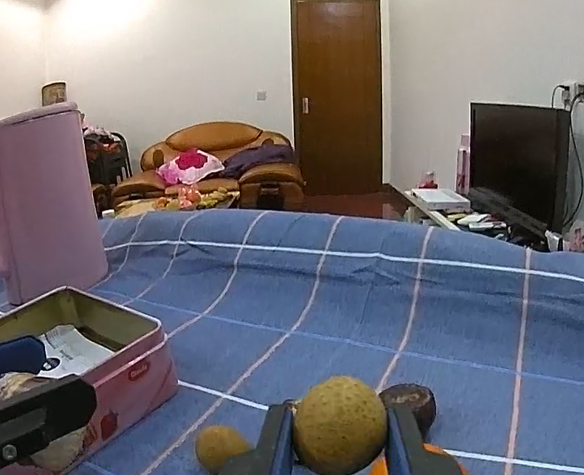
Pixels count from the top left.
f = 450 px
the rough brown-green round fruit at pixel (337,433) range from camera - 101 mm.
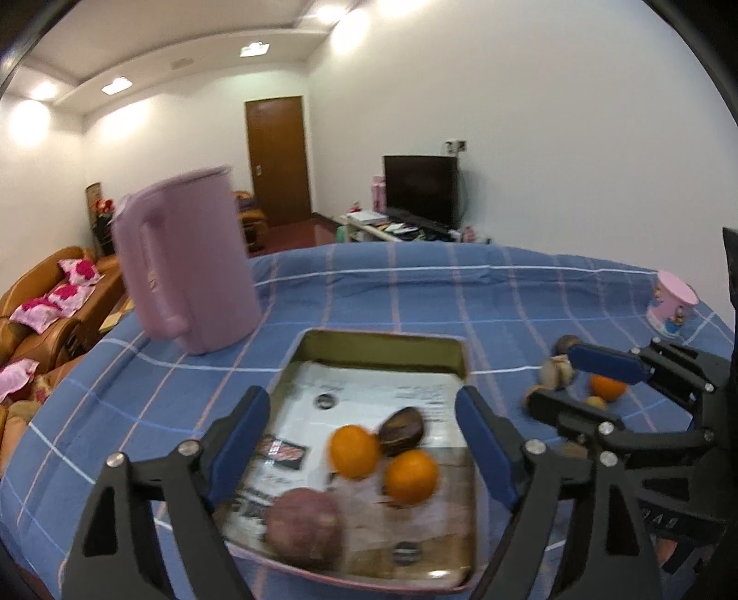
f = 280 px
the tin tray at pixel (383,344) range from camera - 256 mm.
